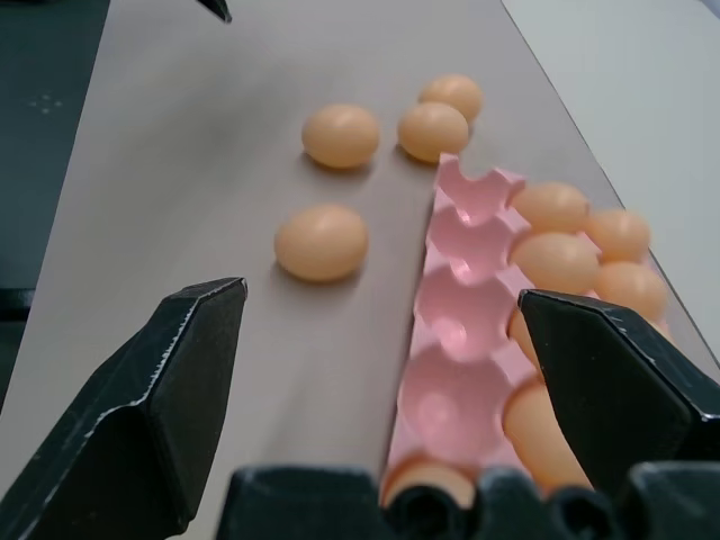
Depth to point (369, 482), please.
approx. 4.9 centimetres
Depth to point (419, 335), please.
approx. 19.6 centimetres
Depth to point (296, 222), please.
approx. 22.7 centimetres
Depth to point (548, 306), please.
approx. 8.8 centimetres
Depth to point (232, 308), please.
approx. 9.0 centimetres
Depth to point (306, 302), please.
approx. 23.1 centimetres
